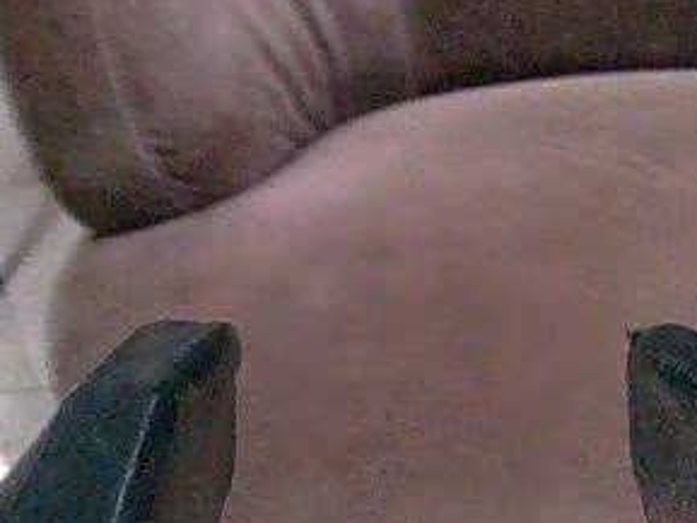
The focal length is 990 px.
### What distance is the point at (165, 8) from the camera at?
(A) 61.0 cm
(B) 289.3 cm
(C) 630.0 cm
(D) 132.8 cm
(A) 61.0 cm

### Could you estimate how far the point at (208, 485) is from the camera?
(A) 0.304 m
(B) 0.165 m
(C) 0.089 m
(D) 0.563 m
(C) 0.089 m

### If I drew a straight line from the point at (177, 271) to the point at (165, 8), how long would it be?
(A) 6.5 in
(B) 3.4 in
(A) 6.5 in

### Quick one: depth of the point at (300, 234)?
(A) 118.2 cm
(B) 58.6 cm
(B) 58.6 cm

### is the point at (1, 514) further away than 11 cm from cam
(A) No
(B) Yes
(A) No

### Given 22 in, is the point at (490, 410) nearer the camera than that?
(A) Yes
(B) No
(A) Yes

